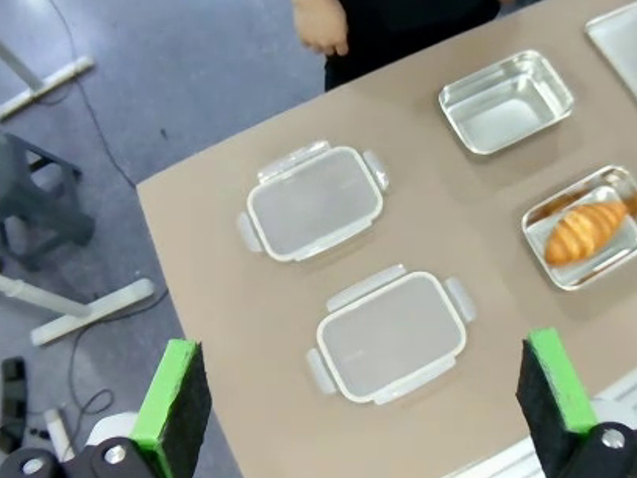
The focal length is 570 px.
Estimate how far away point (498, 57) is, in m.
0.91
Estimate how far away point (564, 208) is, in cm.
80.6
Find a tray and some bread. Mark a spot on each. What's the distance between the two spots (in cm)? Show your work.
Tray: at (516, 97), depth ~ 87.9 cm
Bread: at (586, 230), depth ~ 74.1 cm
Gap in the image plane ~ 21.4 cm
Depth gap = 87.9 - 74.1 = 13.8 cm
Total distance = sqrt(gap in the image plane**2 + depth gap**2) = sqrt(21.4**2 + 13.8**2) = 25.5 cm
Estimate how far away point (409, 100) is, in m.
0.89
